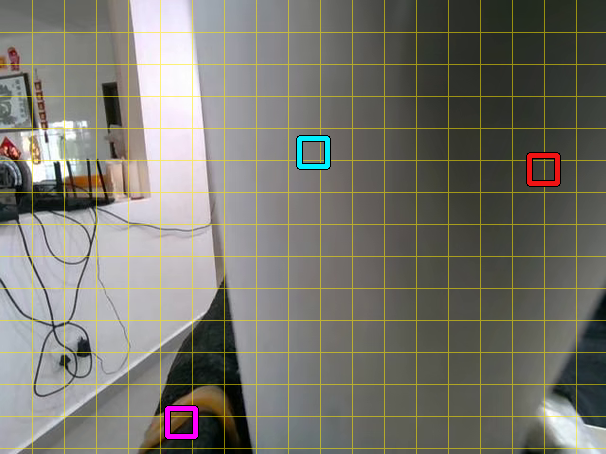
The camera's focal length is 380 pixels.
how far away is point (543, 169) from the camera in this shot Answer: 0.05 m.
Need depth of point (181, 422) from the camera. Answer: 0.05 m.
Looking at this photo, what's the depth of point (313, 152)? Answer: 0.05 m.
